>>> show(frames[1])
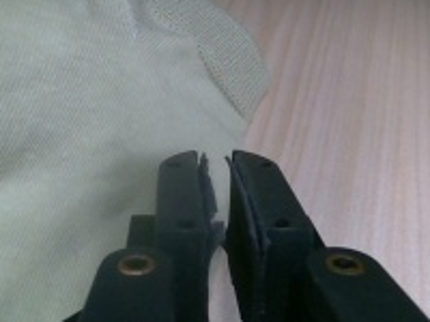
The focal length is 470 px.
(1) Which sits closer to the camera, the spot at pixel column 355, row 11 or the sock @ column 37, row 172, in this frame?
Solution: The sock @ column 37, row 172 is closest.
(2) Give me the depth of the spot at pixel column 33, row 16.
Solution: Approximately 12.2 cm.
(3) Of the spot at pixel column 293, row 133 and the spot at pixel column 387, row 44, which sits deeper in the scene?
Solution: The spot at pixel column 387, row 44 is more distant.
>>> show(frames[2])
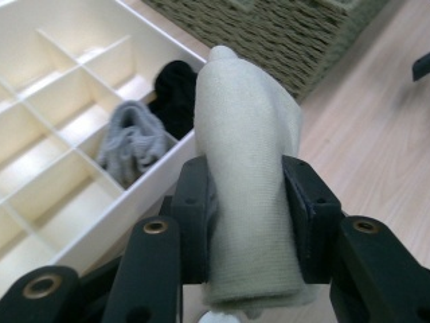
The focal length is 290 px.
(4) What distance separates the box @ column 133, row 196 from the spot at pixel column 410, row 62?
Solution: 42.2 cm
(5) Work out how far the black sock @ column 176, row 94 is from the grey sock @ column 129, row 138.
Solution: Looks like 5.0 cm.
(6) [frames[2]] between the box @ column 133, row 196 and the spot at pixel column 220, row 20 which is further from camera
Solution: The spot at pixel column 220, row 20 is further.
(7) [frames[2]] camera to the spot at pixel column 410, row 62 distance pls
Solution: I'd estimate 40.4 cm.
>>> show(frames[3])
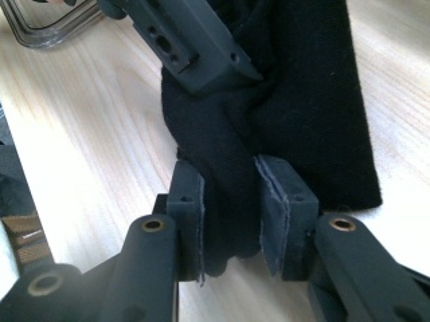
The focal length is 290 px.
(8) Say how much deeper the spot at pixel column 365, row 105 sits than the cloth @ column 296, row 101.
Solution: That's about 2.4 cm.
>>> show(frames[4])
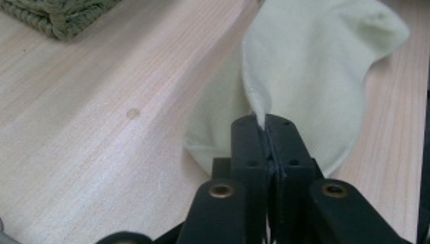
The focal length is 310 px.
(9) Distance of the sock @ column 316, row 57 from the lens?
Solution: Roughly 14.7 cm from the viewpoint.
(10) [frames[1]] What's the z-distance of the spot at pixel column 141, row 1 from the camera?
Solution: The spot at pixel column 141, row 1 sits about 13.8 cm away.
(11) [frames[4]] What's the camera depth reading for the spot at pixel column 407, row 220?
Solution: The camera is 15.2 cm from the spot at pixel column 407, row 220.
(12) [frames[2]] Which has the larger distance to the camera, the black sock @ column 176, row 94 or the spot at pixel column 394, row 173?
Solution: The more distant is the spot at pixel column 394, row 173.
